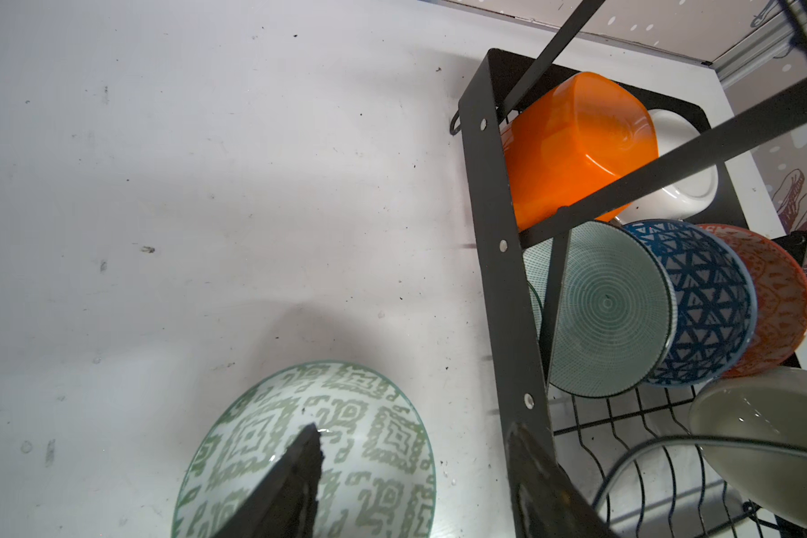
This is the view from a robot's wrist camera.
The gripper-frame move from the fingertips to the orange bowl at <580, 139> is 113 millimeters to the right, 66 millimeters up and 149 millimeters forward.
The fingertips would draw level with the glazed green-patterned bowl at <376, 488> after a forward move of 49 millimeters.
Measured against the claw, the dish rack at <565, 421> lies right.
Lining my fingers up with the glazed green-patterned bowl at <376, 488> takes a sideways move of 21 millimeters to the left.
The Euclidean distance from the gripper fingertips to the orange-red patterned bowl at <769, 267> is 277 millimeters.
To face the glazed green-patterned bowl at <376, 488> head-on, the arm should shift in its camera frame down.
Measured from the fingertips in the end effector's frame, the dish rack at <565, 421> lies 131 millimeters to the right, 138 millimeters down and 110 millimeters forward.
